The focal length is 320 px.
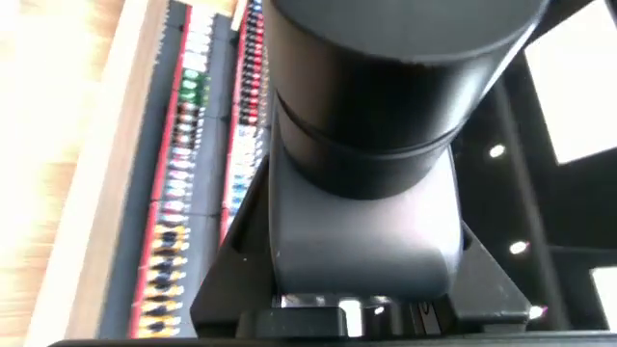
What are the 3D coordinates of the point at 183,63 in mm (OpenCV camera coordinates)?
(-304, -264, 753)

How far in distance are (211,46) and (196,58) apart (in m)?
0.057

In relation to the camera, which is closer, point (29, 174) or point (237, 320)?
point (237, 320)

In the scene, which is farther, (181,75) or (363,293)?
(181,75)

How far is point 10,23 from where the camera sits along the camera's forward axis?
21.93 inches

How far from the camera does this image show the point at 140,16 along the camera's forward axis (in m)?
0.474

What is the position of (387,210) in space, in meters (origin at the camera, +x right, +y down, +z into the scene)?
(0.017, 0.008, 0.067)

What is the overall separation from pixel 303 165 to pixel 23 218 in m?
0.583

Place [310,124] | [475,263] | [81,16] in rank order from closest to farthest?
1. [310,124]
2. [475,263]
3. [81,16]

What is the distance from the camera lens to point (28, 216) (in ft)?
1.514

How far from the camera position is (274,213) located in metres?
0.068

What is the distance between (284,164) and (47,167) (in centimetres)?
59.3

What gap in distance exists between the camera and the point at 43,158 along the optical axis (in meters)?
0.497

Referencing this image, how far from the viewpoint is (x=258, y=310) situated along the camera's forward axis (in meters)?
0.066

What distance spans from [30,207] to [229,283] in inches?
22.21

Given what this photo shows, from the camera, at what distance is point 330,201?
0.221 feet

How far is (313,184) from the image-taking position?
0.068 metres

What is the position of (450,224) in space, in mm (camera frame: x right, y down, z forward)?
(30, 11, 67)

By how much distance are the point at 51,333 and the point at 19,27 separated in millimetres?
562

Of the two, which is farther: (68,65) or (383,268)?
(68,65)

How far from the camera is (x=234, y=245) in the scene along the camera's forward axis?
0.082 metres

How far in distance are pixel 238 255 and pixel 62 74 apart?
0.674 m

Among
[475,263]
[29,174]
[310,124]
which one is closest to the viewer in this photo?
[310,124]
